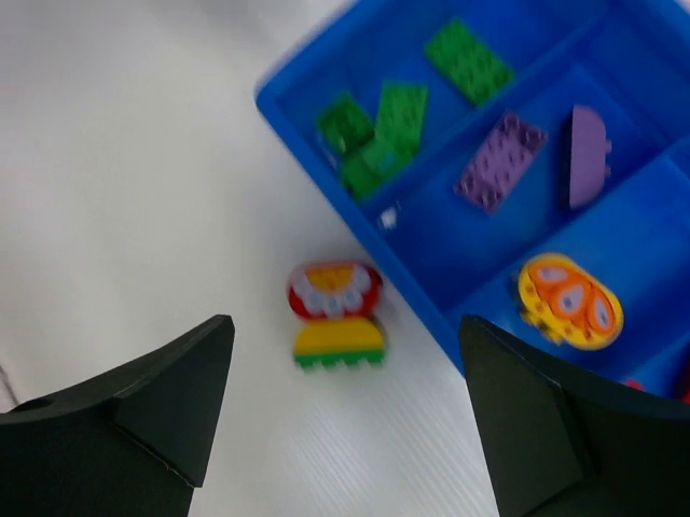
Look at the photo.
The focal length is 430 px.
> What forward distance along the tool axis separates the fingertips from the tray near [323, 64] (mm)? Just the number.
176
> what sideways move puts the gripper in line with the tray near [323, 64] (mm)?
left: 13
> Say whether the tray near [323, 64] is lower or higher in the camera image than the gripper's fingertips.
higher
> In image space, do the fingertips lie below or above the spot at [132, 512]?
above
